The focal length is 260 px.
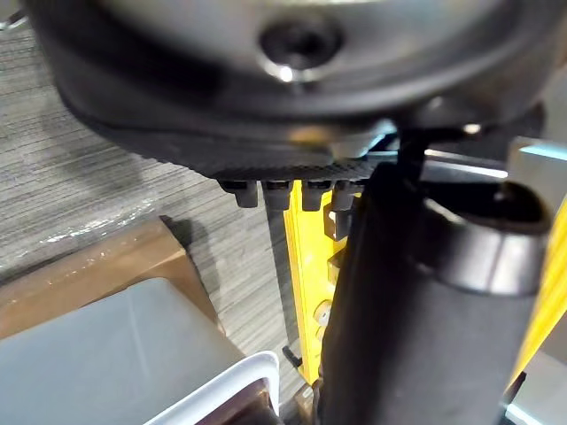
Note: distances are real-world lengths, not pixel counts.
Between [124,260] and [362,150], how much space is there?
2.094ft

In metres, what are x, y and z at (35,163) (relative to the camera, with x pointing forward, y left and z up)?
(0.520, 0.518, 0.133)

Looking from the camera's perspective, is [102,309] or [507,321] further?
[102,309]

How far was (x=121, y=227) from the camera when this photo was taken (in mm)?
674

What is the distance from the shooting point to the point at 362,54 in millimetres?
46

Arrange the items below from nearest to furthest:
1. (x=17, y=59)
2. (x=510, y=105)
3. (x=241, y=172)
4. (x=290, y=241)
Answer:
(x=510, y=105)
(x=241, y=172)
(x=17, y=59)
(x=290, y=241)

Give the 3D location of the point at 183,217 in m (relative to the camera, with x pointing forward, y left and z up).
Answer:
(0.781, 0.333, 0.036)

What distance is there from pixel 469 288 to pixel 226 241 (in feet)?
3.02

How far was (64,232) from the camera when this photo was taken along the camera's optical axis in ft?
1.97

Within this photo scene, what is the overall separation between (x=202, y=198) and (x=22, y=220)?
1.269 feet

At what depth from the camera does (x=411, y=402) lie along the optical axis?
2.60 inches

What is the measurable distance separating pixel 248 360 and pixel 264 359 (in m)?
0.03

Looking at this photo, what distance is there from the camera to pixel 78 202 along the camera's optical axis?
1.951 ft

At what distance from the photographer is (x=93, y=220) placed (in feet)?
2.07

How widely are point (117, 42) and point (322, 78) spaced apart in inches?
1.39

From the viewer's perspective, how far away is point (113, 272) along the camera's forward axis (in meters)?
0.55

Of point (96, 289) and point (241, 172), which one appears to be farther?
point (96, 289)

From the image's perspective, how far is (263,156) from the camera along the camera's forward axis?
0.07 meters

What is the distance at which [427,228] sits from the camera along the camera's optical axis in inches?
2.09

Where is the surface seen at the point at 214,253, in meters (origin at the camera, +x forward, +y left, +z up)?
(0.922, 0.285, -0.083)

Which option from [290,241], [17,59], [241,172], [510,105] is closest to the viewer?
[510,105]

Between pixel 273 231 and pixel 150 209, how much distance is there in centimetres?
47.5
